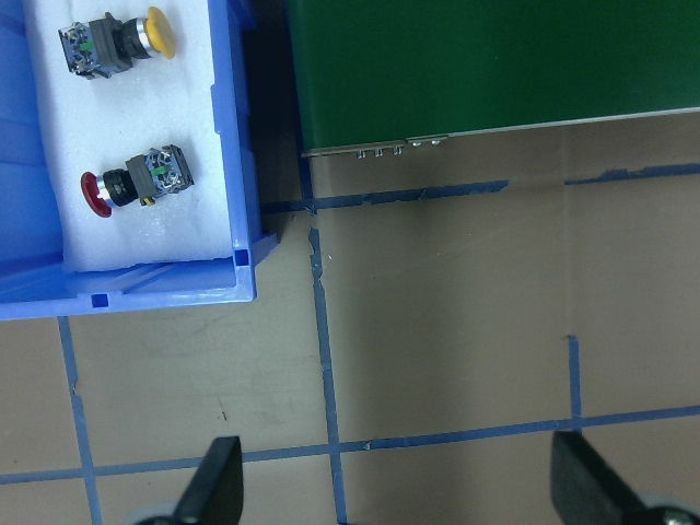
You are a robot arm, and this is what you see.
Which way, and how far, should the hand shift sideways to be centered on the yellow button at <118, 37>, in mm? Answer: 195 mm left.
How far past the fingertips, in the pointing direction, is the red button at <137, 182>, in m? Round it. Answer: Roughly 0.25 m.
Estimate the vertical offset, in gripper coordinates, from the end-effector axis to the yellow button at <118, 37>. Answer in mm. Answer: 205 mm up.
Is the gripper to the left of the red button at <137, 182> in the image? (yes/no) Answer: No.
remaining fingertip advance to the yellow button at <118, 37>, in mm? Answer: 254 mm forward.
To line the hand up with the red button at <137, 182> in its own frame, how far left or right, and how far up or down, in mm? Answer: 185 mm left and 95 mm up.
